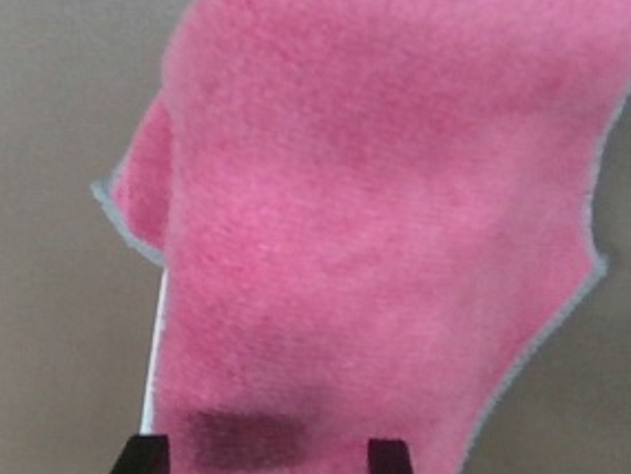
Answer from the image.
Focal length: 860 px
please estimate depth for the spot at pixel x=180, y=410 174 mm
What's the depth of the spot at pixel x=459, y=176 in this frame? 172 mm
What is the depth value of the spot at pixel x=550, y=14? 162 mm
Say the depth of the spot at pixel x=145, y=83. 290 mm
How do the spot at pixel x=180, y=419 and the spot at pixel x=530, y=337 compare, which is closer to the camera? The spot at pixel x=180, y=419
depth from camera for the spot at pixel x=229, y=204 158 mm
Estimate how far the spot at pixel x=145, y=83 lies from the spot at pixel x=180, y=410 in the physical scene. 148 mm
